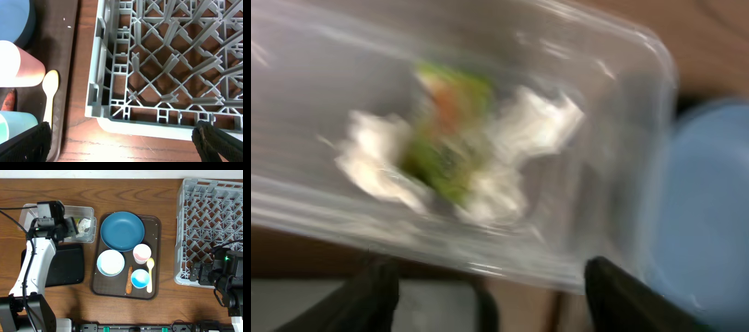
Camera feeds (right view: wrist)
Input: Say whether the green-orange wrapper @ (446, 138) is less than 20 centimetres from the pincer tips. Yes or no?
Output: Yes.
Input: how far sideways is the crumpled white paper @ (376, 163) from the tool tip
Output: 7 centimetres left.
Input: The crumpled white paper @ (376, 163) — how far ahead of the fingertips along the approach axis?
Output: 11 centimetres.
